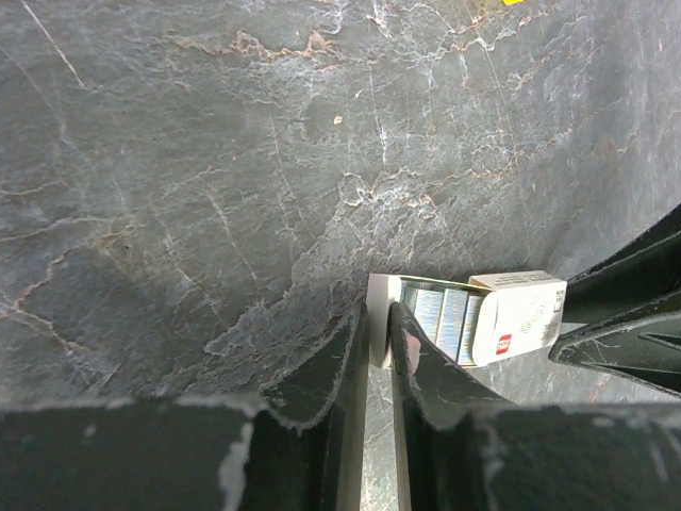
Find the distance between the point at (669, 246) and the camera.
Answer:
about 189 mm
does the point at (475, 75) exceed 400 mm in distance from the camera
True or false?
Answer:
false
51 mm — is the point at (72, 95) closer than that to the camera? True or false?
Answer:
false
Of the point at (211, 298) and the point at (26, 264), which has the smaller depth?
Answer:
the point at (26, 264)
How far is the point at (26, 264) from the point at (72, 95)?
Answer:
about 36 mm
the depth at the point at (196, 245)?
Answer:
about 119 mm
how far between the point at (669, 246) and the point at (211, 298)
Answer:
about 191 mm
